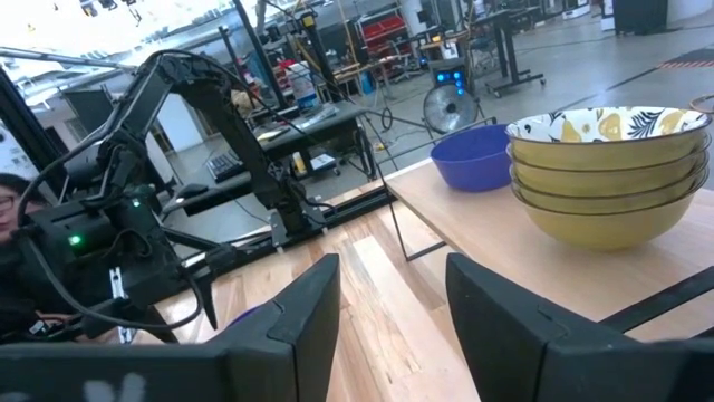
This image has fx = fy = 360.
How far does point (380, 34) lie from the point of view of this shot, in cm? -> 413.5
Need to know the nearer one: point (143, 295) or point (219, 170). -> point (143, 295)
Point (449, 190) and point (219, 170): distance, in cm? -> 112.1
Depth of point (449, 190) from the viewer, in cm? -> 44.4
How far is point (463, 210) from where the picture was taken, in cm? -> 38.6
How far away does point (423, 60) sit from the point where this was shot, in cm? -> 425.5
